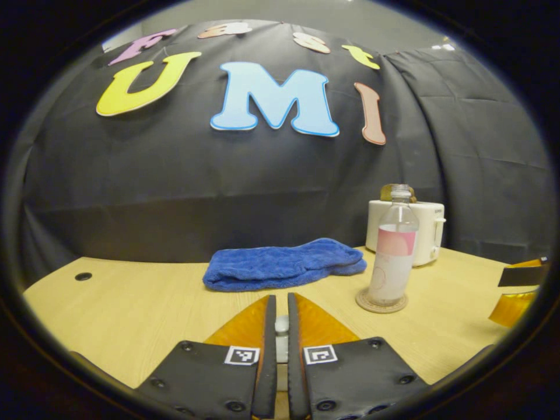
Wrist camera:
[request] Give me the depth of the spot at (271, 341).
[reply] Approximately 71 mm.
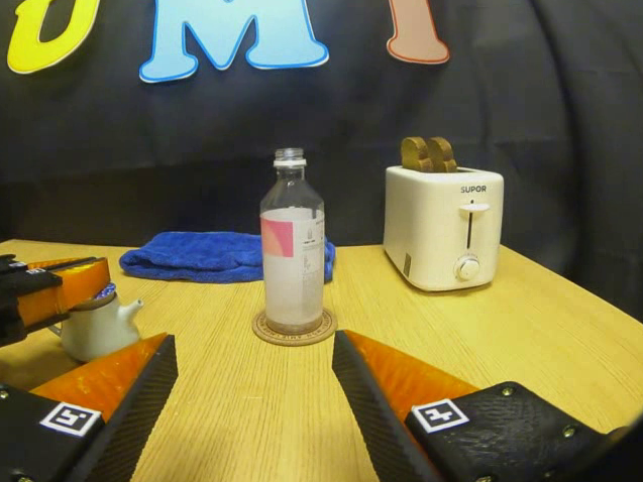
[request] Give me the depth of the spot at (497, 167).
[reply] Approximately 558 mm.
